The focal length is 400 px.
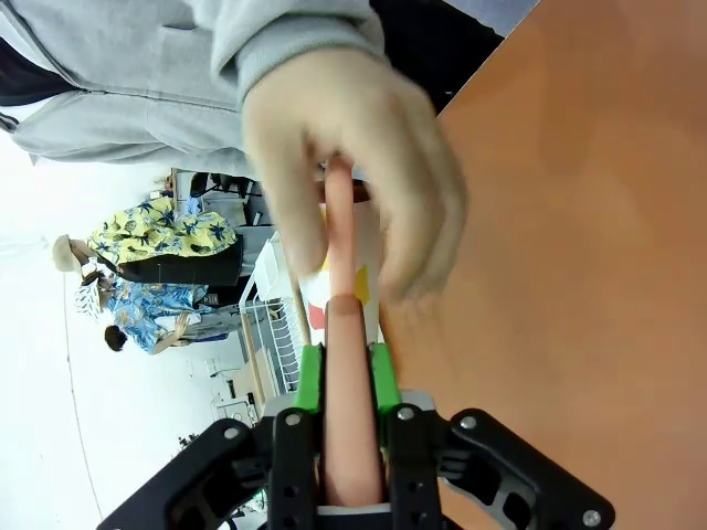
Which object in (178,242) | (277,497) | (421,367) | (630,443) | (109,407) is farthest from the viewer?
(109,407)

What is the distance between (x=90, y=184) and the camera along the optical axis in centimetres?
411.3

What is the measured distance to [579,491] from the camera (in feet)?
0.242

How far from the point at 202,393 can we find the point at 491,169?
18.618ft

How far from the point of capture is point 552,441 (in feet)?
1.262

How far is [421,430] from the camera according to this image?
0.334ft

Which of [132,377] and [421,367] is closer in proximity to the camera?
[421,367]

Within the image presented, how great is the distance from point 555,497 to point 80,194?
5.446 m

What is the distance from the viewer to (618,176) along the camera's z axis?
30.1 cm

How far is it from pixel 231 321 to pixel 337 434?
409.2 cm

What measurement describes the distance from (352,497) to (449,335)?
461 millimetres

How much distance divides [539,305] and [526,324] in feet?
0.096

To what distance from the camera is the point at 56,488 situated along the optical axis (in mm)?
3764

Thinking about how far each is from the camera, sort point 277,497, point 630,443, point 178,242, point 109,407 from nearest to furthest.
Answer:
point 277,497 → point 630,443 → point 178,242 → point 109,407

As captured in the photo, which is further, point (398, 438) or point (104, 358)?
point (104, 358)

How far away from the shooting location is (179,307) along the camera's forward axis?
90.99 inches

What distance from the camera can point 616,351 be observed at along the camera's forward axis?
1.038ft

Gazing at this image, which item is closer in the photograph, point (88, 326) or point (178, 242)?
point (178, 242)

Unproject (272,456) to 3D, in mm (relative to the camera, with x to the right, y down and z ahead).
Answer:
(-22, 51, 101)

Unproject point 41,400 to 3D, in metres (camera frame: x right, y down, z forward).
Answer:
(-4.268, 1.744, 4.067)

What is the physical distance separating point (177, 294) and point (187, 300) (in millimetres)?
77

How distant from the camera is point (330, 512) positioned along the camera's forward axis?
7.9cm

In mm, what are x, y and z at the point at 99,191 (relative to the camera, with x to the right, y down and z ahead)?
(-3199, -1020, 4270)
